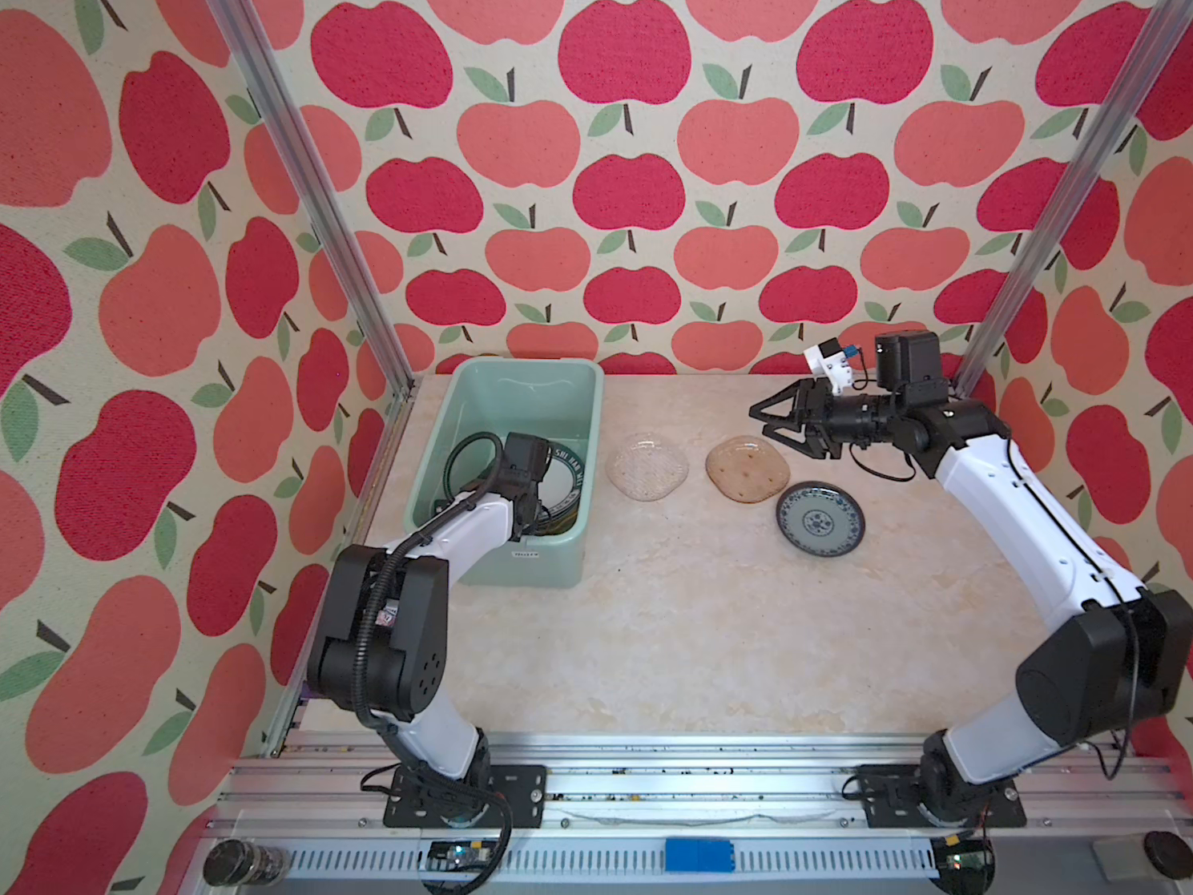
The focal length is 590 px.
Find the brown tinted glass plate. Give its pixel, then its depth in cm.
(751, 469), 109.4 cm
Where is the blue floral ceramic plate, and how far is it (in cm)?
(820, 518), 102.2 cm
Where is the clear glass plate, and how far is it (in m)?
(646, 468), 1.096 m
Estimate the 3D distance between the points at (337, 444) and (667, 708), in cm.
71.4
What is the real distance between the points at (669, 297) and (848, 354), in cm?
46.6
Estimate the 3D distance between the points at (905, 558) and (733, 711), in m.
0.39
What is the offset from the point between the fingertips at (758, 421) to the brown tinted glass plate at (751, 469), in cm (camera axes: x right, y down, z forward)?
4.5, 8.3, 32.4
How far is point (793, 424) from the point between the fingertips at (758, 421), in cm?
8.4
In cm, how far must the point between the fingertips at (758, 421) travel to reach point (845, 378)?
12.1
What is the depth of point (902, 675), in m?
0.86
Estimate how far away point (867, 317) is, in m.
1.17
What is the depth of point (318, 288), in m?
0.96
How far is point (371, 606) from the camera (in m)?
0.46
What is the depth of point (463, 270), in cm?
107.6
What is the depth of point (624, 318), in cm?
117.2
